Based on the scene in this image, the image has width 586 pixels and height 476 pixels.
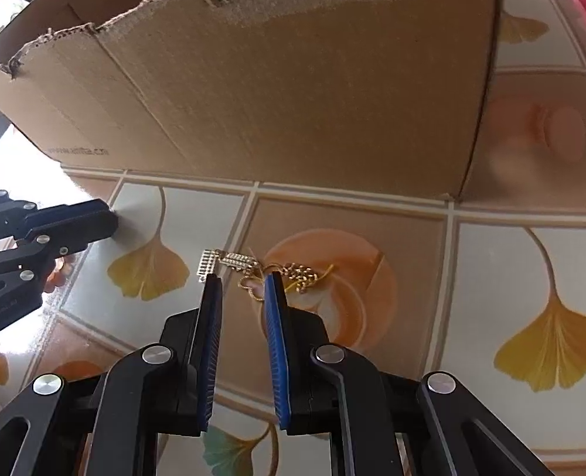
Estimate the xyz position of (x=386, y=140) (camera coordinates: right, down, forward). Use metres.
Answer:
(0.036, -0.036, 0.129)

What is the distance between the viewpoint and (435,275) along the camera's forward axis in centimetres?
14.2

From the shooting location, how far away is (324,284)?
0.153m

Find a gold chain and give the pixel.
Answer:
[301,277]

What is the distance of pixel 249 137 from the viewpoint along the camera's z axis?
15.1 cm

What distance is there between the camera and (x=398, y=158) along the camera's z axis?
137 millimetres

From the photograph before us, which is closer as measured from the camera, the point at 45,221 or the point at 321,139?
the point at 321,139

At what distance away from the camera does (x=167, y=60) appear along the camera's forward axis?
0.114 meters

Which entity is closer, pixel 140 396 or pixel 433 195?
pixel 140 396

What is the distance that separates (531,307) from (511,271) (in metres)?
0.018

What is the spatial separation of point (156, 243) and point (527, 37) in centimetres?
26.6

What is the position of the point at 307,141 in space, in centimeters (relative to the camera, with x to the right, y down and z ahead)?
(0.7, -3.9, 14.3)

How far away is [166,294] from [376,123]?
0.124 meters

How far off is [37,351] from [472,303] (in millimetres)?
228

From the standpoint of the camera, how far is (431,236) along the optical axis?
0.492 feet

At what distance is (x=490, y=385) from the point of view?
0.115m

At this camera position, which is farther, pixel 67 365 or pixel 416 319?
pixel 67 365

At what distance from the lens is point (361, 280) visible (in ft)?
0.491
